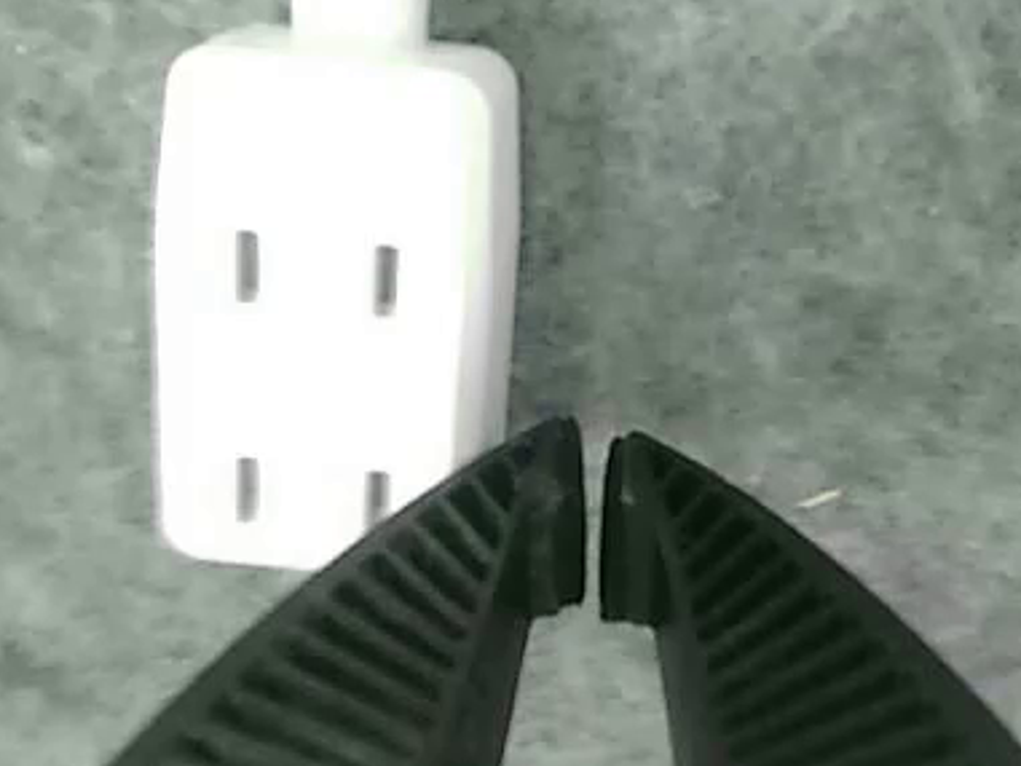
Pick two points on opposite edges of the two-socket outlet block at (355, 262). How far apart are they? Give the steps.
Physical span: about 3.1 cm
Edges: (154, 262), (515, 262)
Apparent span = 515 - 154 = 361 px
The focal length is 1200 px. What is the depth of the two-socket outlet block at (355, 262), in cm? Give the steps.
Distance from the camera = focal length * physical span / apparent span = 1200 * 3.1 / 361 = 10.3 cm
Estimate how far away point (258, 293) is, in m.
0.105
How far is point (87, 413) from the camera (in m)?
0.131
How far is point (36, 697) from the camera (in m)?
0.142
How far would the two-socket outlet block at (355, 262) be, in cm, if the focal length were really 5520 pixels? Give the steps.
Distance from the camera = focal length * physical span / apparent span = 5520 * 3.1 / 361 = 47.4 cm
